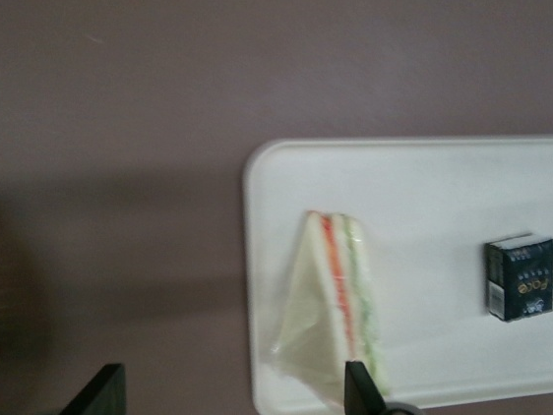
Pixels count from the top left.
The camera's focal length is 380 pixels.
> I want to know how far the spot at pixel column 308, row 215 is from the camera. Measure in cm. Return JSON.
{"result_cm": 33.5}
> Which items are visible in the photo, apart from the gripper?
White tray, sandwich-like wedge, small dark box, blurry brown object
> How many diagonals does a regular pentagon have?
Five diagonals
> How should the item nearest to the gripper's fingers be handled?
It should be held with light, even pressure so that its soft layers are not crushed.
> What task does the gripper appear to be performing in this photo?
The gripper appears to be approaching a wedge-shaped sandwich, probably to move it.
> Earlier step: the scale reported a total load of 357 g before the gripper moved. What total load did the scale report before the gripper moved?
357 g
